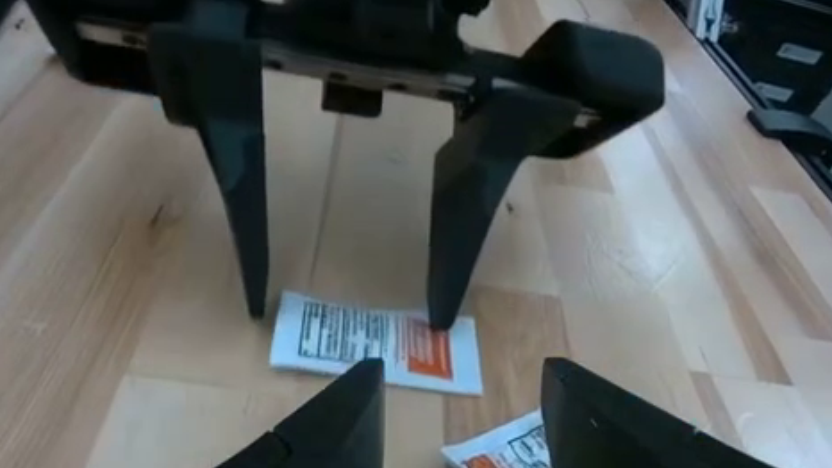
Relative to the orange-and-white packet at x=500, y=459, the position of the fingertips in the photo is higher.
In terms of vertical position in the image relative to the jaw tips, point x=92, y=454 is further down.
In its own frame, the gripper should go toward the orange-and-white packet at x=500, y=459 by 1.4 cm right and 4.4 cm down.
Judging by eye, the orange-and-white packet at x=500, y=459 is 15.9 cm from the camera.
